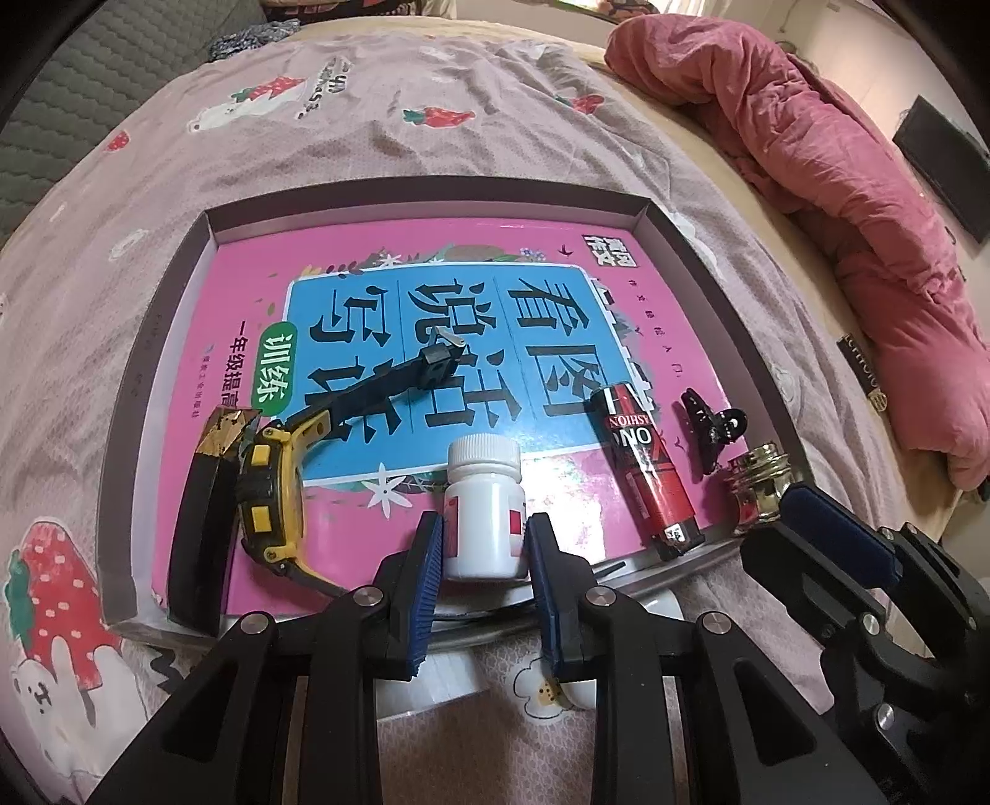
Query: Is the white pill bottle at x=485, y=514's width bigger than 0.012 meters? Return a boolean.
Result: true
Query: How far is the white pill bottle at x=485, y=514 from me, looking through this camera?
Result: 11.3 centimeters or so.
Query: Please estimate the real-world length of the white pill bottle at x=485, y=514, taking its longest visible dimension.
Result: Looks like 4.7 centimeters.
